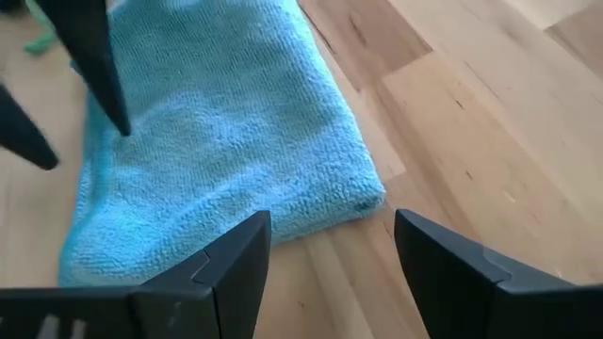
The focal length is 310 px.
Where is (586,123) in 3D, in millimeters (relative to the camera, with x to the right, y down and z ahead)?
(112, -19, 120)

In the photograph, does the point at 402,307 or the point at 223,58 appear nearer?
the point at 402,307

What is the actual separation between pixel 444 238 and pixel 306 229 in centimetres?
6.1

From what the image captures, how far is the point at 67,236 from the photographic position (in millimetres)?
161

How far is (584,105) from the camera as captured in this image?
123mm

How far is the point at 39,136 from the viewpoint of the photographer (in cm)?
14.2

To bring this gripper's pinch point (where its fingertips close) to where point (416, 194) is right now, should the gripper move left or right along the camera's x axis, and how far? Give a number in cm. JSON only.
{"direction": "right", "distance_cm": 3.6}

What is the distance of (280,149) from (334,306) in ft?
0.234

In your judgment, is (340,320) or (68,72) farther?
(68,72)

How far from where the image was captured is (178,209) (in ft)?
0.474

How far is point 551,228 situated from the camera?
110mm

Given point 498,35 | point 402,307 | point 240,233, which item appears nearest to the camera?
point 240,233

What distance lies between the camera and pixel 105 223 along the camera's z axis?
149 millimetres

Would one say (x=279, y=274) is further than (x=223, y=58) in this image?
No

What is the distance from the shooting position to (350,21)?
0.174 meters

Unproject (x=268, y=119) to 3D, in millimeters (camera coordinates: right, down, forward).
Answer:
(-18, -25, 150)

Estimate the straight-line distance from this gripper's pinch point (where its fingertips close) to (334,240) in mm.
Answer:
22

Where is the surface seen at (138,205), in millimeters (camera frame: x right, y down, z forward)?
(-84, 18, 154)

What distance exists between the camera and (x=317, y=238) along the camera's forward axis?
13.1cm

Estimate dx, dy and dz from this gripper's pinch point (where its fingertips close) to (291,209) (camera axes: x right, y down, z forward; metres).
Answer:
(-0.016, -0.002, 0.018)

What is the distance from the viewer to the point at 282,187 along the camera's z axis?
0.134m

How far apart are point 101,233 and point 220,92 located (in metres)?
0.090

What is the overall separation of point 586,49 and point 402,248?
0.408 feet

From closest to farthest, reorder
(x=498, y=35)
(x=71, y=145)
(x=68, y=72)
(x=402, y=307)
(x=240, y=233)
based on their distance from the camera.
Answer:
(x=240, y=233) → (x=402, y=307) → (x=498, y=35) → (x=71, y=145) → (x=68, y=72)

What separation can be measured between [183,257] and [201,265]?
7.6 centimetres

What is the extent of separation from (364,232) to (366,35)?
0.108 meters

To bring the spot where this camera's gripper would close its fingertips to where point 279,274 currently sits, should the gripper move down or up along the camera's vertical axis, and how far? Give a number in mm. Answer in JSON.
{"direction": "down", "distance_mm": 26}
